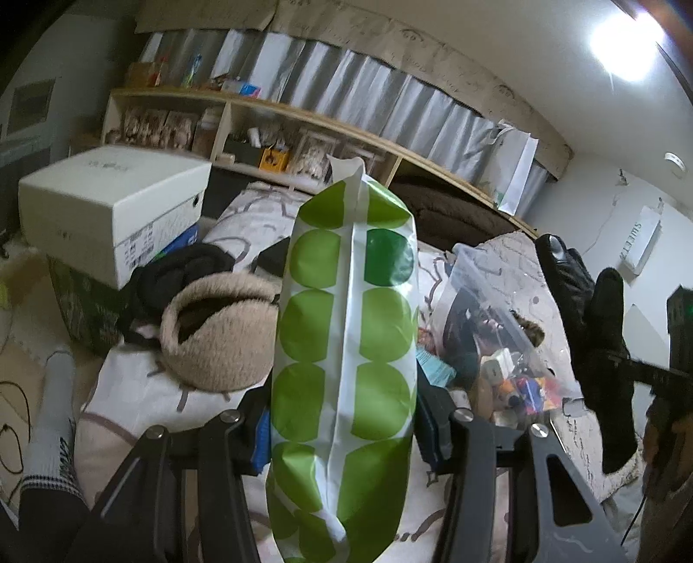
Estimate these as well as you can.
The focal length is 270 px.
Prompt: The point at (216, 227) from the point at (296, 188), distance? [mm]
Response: 509

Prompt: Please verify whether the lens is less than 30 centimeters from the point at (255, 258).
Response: No.

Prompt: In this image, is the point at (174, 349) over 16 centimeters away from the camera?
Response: Yes.

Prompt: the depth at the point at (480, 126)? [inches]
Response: 40.4

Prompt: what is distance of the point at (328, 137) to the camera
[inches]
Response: 35.6

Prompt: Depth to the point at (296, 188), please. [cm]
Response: 97.2

